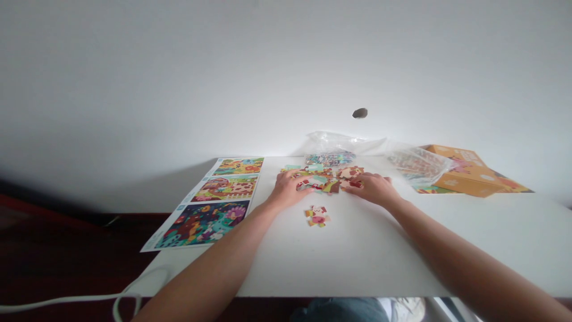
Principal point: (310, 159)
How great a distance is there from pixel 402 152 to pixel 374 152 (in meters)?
0.098

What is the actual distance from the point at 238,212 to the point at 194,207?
115 mm

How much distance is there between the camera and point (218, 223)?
305 millimetres

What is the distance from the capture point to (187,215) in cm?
32.5

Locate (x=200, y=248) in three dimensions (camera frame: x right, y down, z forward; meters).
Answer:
(-0.208, 0.224, 0.264)

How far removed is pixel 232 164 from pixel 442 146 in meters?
0.743

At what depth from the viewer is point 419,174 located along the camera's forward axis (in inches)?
15.06

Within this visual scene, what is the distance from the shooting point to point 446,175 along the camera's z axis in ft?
1.183

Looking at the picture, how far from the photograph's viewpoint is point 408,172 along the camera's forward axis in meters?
0.407

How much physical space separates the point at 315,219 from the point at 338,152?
30.8 centimetres

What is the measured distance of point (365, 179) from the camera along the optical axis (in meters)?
0.340

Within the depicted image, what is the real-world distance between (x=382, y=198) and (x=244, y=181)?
0.378 metres

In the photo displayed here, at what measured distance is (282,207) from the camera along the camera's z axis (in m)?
0.306

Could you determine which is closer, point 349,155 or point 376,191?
point 376,191

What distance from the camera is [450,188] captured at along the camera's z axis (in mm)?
373

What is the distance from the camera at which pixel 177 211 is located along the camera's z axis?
0.333 m

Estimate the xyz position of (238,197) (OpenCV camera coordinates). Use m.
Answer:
(-0.188, 0.137, 0.368)

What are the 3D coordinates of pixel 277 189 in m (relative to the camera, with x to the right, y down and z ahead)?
(-0.078, 0.097, 0.333)

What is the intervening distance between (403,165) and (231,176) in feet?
1.711

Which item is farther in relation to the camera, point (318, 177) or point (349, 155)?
point (349, 155)

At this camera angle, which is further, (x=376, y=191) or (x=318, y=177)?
(x=318, y=177)
